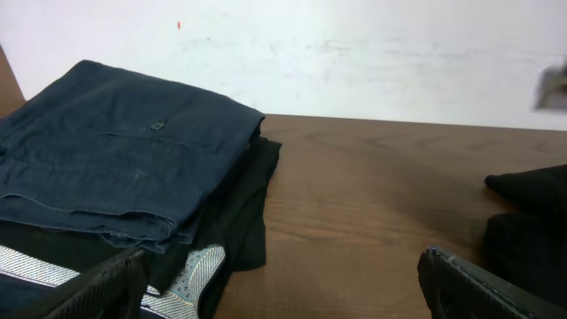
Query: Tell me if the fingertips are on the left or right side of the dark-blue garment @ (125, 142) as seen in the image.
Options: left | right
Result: right
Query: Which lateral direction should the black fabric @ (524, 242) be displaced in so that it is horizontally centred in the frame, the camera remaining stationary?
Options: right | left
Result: left
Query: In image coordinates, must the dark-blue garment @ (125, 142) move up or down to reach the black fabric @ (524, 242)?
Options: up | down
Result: down
